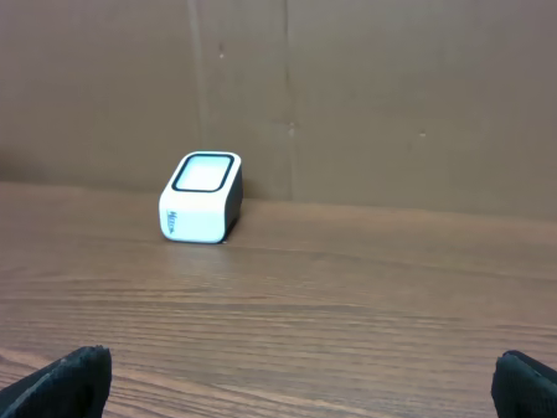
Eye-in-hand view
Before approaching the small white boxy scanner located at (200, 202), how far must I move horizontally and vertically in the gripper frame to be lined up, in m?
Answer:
0.132 m to the left / 0.119 m down
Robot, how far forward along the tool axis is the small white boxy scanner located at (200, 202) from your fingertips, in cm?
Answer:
around 39.9 cm
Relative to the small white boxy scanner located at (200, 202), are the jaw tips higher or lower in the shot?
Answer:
lower
